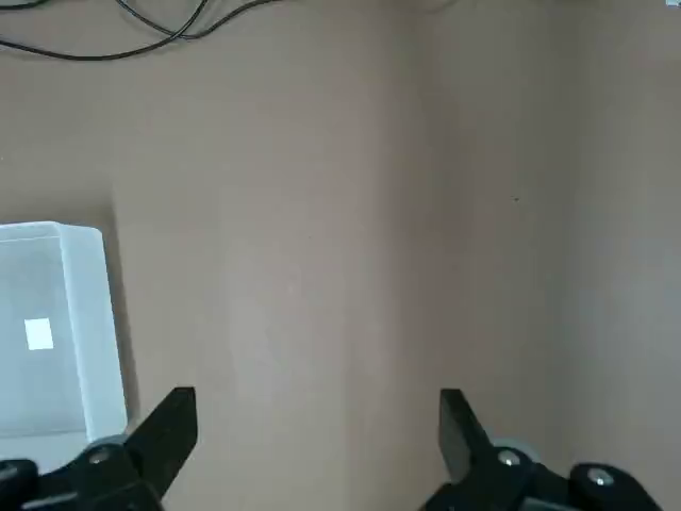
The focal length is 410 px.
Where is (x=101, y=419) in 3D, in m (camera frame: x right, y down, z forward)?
(-0.317, 0.209, 0.539)

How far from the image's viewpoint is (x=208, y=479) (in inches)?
24.71

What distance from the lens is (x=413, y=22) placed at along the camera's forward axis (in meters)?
0.57

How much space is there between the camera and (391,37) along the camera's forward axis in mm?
574

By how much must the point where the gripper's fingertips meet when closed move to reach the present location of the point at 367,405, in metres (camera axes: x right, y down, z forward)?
(0.046, 0.164, 0.461)

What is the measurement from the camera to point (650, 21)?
1.872 feet

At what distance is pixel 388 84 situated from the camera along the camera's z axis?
579 mm

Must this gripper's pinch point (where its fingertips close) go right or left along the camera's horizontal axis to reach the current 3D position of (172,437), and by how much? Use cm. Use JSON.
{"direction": "left", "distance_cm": 4.2}

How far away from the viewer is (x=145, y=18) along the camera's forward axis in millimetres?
573

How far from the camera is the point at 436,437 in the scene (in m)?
0.62

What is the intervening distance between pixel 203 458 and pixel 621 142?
771 millimetres

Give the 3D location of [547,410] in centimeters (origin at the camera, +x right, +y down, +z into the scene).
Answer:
(30.8, 22.3, 61.4)

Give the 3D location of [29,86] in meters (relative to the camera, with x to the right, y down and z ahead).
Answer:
(-0.444, -0.248, 0.581)

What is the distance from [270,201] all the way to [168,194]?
5.83 inches

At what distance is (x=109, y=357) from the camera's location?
0.58m

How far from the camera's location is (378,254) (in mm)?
599

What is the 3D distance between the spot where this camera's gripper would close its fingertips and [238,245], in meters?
0.47

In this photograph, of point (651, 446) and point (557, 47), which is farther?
point (651, 446)

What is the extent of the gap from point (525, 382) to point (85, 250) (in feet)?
2.12

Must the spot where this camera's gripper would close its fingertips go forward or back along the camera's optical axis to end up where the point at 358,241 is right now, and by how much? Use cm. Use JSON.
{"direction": "forward", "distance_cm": 44.1}

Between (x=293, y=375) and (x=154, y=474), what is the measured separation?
1.691ft

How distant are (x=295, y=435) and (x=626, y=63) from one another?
71.8cm

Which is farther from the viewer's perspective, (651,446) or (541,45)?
(651,446)

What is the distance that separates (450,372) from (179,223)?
454mm
